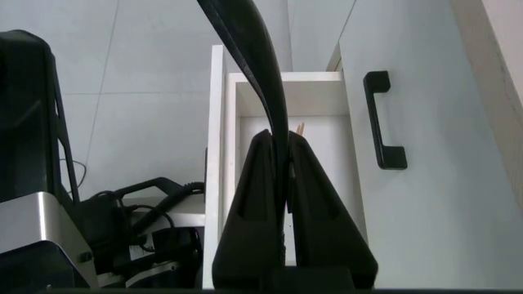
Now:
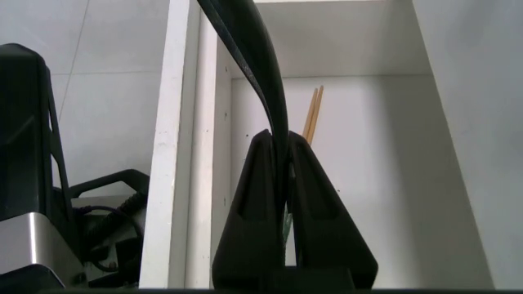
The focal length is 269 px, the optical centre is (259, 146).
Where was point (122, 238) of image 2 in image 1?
[157, 229]
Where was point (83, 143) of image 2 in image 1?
[114, 152]
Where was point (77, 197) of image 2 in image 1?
[122, 197]
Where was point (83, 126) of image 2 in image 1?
[113, 137]
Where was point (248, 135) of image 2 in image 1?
hidden
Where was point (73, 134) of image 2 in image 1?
[105, 144]
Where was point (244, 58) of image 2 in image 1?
on the gripper
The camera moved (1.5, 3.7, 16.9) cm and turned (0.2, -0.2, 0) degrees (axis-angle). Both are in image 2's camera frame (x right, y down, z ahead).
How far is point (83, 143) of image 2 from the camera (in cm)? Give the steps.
In image 1: (114, 152)
Lens distortion: small
Without the rotation = (114, 152) rotated by (-0.2, 0.2, 0) degrees = (115, 153)
Disparity in x = 115 - 83 = 32 px
Pixels from centre = 115 - 259 = -144 px
Depth = (focal length × move right - pixels from centre × move ahead) / disparity = (269 × 1.5 - (-144) × 16.9) / 32 = (403.5 - (-2433.6)) / 32 = 2837.1 / 32 = 88.7 cm
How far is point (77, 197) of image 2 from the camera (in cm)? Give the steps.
In image 1: (122, 197)
Lens distortion: small
Without the rotation = (122, 197) rotated by (-0.2, 0.2, 0) degrees = (123, 198)
Disparity in x = 123 - 77 = 46 px
Pixels from centre = 123 - 259 = -136 px
Depth = (focal length × move right - pixels from centre × move ahead) / disparity = (269 × 1.5 - (-136) × 16.9) / 46 = (403.5 - (-2298.4)) / 46 = 2701.9 / 46 = 58.7 cm
